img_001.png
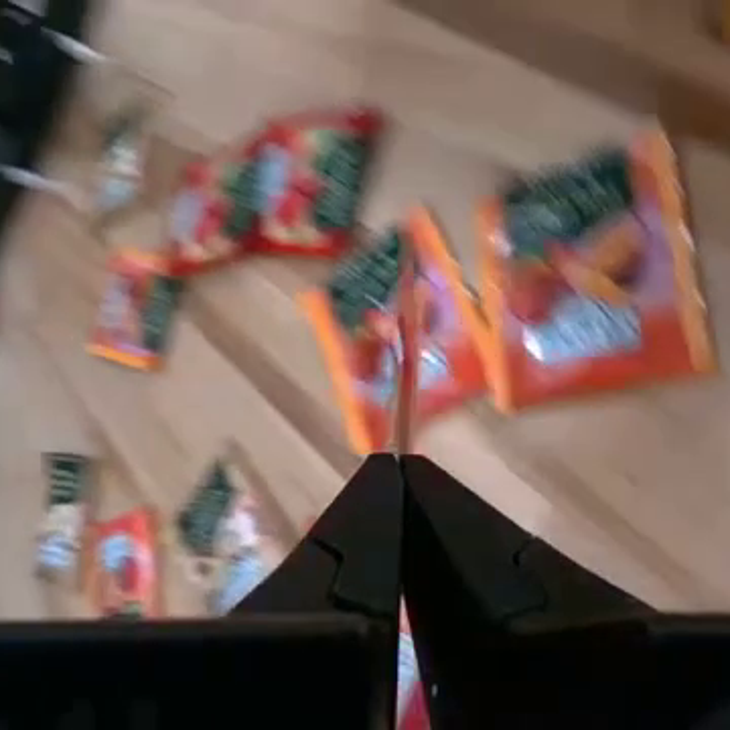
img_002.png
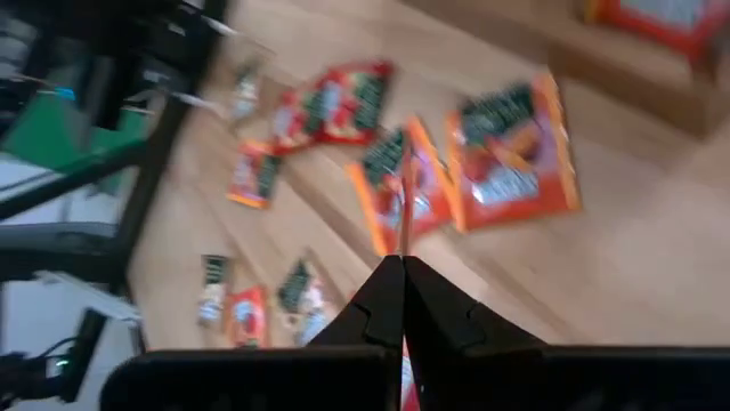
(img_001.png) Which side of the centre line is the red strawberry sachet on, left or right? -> right
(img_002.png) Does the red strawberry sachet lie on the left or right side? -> right
